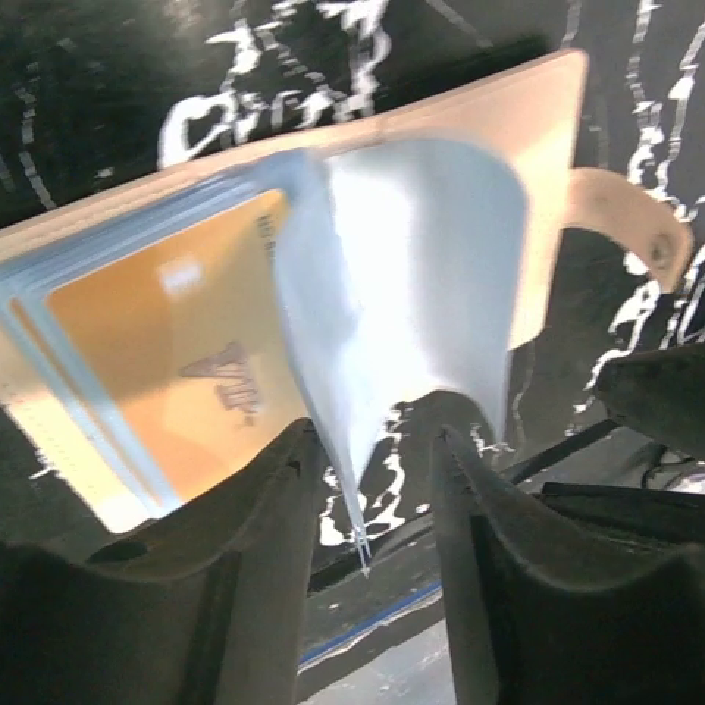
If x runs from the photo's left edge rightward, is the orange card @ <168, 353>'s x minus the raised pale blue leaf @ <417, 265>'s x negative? Yes.
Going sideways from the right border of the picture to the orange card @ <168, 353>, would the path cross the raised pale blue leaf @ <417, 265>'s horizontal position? Yes.
